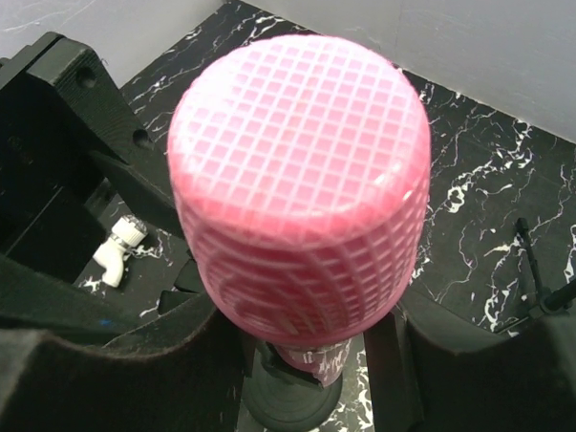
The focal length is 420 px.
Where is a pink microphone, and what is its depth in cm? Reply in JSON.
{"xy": [302, 177], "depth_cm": 5.7}
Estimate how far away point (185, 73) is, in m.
0.710
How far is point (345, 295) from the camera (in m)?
0.066
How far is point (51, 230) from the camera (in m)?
0.174
